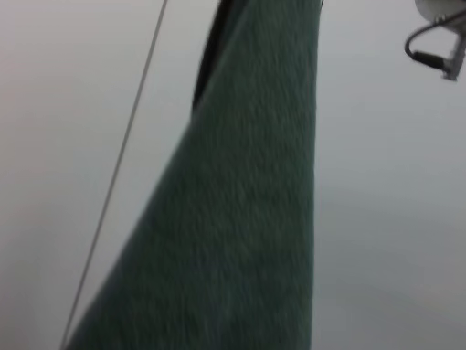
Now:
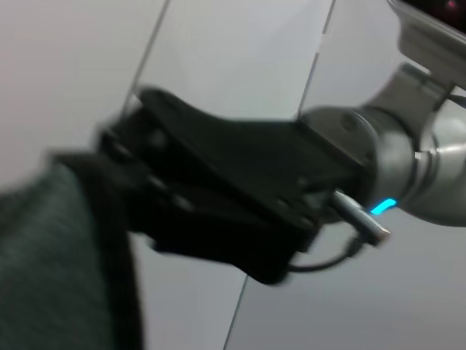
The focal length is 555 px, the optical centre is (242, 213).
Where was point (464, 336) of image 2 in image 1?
out of view
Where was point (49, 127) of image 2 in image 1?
[95, 64]
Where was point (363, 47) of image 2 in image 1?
out of view
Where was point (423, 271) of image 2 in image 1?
[450, 176]
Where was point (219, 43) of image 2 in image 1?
out of view
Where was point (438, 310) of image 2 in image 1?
[463, 213]
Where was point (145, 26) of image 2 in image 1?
out of view
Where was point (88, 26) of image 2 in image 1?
out of view
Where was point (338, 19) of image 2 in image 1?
out of view
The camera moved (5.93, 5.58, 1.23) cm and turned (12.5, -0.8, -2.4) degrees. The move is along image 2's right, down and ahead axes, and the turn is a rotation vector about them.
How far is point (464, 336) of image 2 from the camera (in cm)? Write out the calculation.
Same point in image 1: out of view, so can't triangulate
Depth by eye ≈ 76.7 cm
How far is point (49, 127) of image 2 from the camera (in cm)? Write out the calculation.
Same point in image 1: (95, 64)
Lens distortion: small
Corrected for the turn = (95, 64) rotated by (-12.5, 0.8, 2.4) degrees = (112, 183)
Disparity in x = 112 - 49 = 63 px
Pixels from centre = 112 - 242 = -130 px
Depth = (focal length × move right - pixels from centre × move ahead) / disparity = (555 × 5.93 - (-130) × 1.23) / 63 = (3291.15 - (-159.9)) / 63 = 3451.05 / 63 = 54.8 cm
